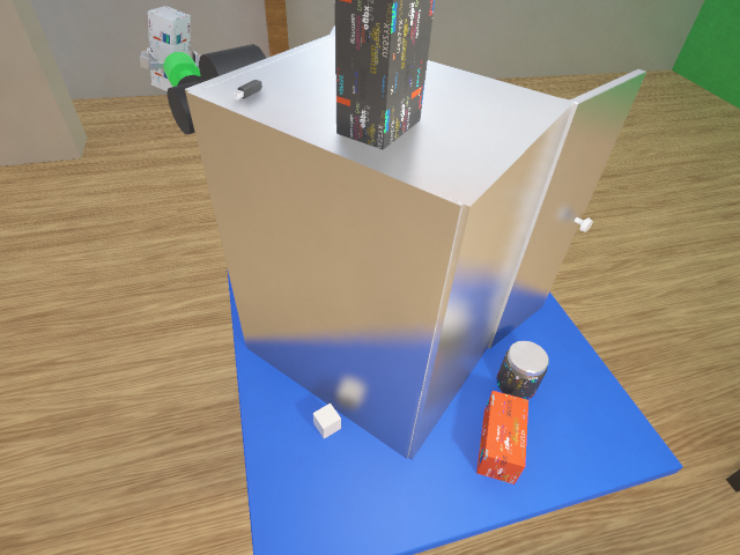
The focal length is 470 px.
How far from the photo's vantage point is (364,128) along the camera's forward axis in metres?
0.512

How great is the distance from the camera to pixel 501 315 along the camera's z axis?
92.9 cm

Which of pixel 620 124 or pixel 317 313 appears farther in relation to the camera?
pixel 620 124

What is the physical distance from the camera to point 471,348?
826mm

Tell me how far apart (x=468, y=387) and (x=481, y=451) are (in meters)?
0.150

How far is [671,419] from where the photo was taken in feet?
5.616

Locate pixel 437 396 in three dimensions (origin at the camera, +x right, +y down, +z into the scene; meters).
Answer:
(0.109, 0.192, 0.754)

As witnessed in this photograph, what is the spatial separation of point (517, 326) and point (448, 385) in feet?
1.091

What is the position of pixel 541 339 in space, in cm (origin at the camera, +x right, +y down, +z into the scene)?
(38.1, 13.7, 103.3)

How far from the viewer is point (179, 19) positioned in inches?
45.72

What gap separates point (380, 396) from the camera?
2.468 ft

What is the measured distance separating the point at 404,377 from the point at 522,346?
0.323m

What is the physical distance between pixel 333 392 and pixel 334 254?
340 mm

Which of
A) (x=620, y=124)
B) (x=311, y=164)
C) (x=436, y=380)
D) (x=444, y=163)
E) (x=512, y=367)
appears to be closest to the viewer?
(x=444, y=163)

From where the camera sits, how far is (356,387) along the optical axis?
30.98 inches

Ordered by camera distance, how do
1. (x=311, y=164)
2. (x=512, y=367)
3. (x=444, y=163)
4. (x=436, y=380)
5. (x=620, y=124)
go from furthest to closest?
(x=512, y=367), (x=620, y=124), (x=436, y=380), (x=311, y=164), (x=444, y=163)

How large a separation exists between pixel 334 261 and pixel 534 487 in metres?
0.534

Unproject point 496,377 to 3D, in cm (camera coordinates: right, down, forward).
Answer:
(25.8, 20.4, 94.9)

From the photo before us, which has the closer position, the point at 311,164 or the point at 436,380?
the point at 311,164

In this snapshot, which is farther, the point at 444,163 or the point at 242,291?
the point at 242,291

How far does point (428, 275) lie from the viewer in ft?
1.731

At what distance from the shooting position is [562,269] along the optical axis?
2.275 m

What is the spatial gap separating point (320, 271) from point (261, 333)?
0.992 feet
